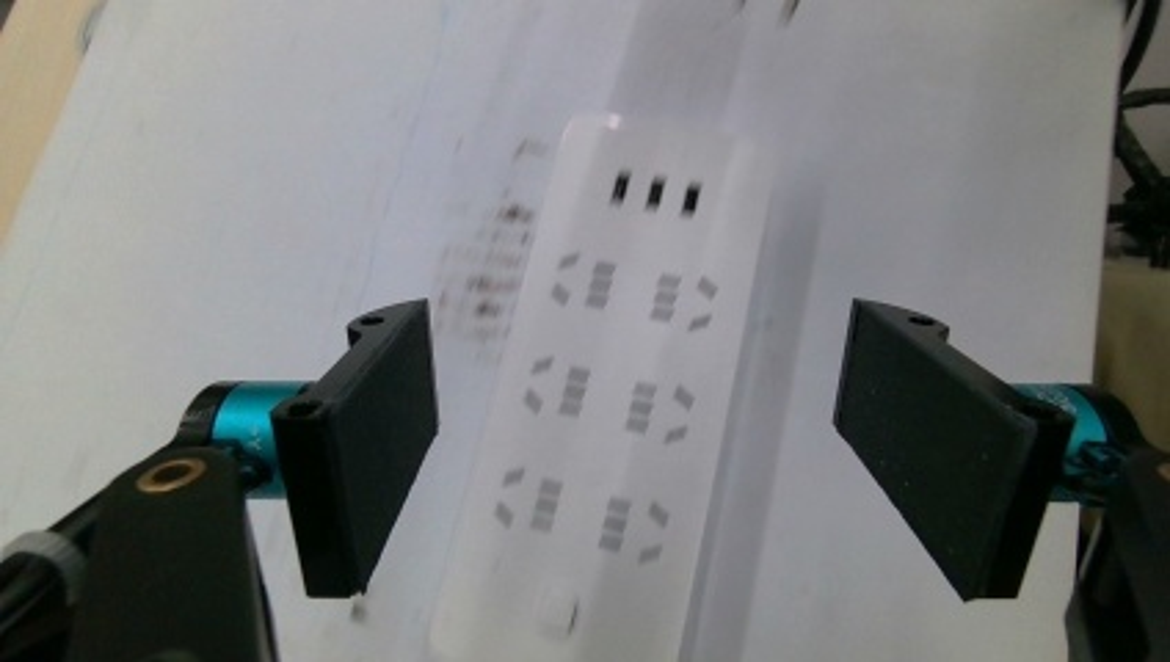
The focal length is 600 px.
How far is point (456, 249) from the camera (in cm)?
27.1
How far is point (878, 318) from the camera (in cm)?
11.0
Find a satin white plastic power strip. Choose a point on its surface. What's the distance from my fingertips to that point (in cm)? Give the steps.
Where the fingertips would meet: pixel (638, 341), depth ≈ 11.2 cm
Satin white plastic power strip: pixel (578, 539), depth ≈ 21.0 cm
Forward = object depth − fingertip depth = 21.0 − 11.2 = 9.8 cm
Right of the fingertips ≈ -1.2 cm
Down from the fingertips ≈ 7.1 cm
Total distance = √(forward² + right² + down²) = √(9.8² + (-1.2)² + 7.1²) = 12.2 cm
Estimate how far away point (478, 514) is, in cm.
21.6
